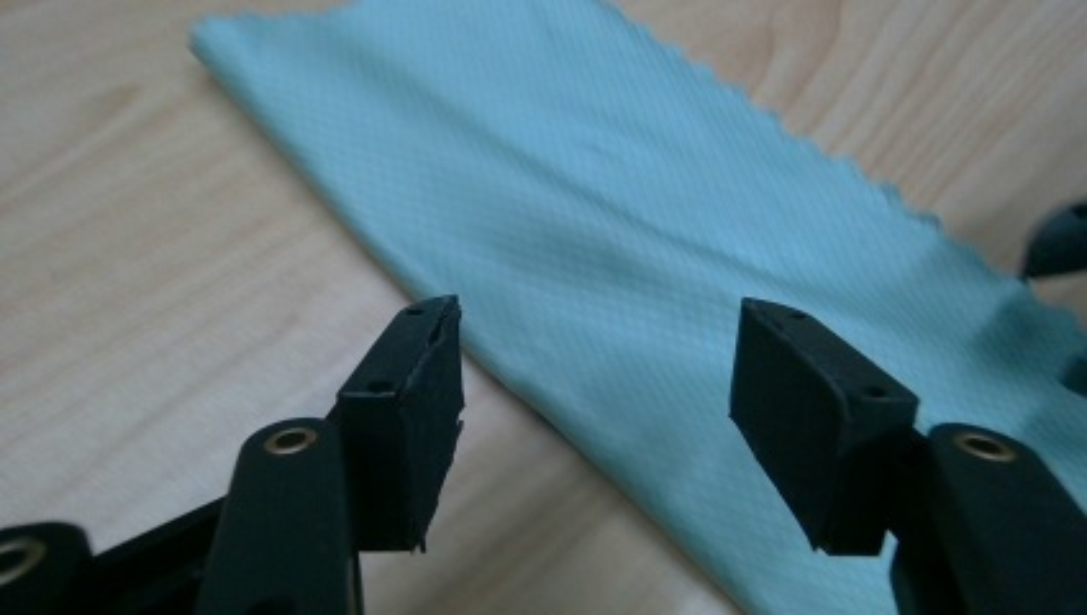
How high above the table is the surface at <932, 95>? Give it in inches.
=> 0.0
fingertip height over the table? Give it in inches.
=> 1.0
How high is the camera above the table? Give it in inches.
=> 5.1
